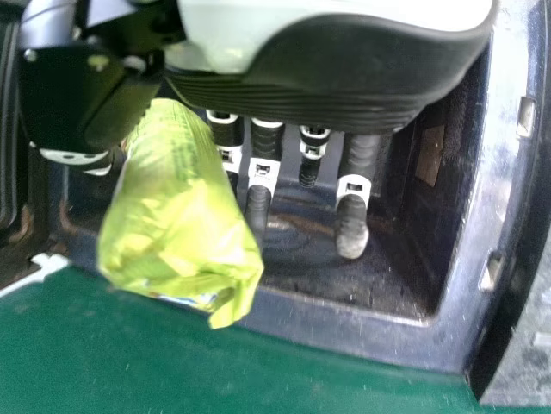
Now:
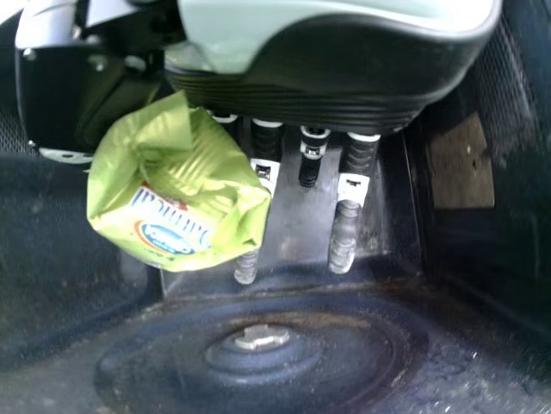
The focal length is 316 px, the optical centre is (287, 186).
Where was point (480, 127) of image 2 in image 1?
[443, 136]
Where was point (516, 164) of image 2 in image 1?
[447, 166]
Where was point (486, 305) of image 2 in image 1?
[415, 248]
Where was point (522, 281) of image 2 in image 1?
[430, 236]
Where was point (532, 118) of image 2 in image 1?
[458, 145]
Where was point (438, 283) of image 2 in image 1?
[402, 228]
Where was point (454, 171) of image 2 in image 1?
[428, 155]
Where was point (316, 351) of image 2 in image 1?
[302, 240]
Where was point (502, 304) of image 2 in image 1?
[421, 248]
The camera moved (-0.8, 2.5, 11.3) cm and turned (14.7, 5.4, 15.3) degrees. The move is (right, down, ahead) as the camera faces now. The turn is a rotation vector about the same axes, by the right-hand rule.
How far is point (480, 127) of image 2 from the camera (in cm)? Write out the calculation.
Same point in image 1: (443, 136)
Lens distortion: too large to triangulate
Estimated depth ≈ 15.9 cm
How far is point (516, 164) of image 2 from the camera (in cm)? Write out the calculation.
Same point in image 1: (447, 166)
Lens distortion: too large to triangulate
Estimated depth ≈ 12.8 cm
